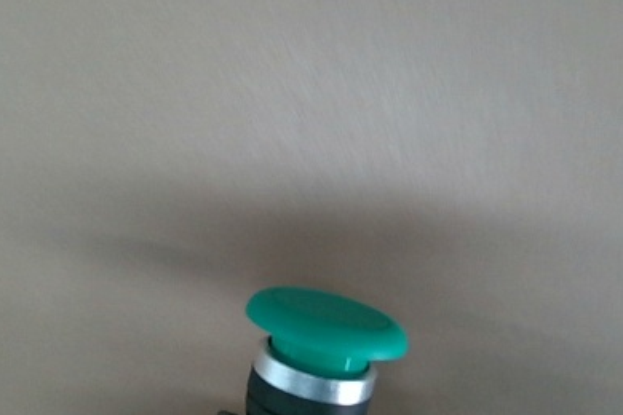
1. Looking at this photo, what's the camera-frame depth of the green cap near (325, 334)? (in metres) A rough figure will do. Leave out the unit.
0.14
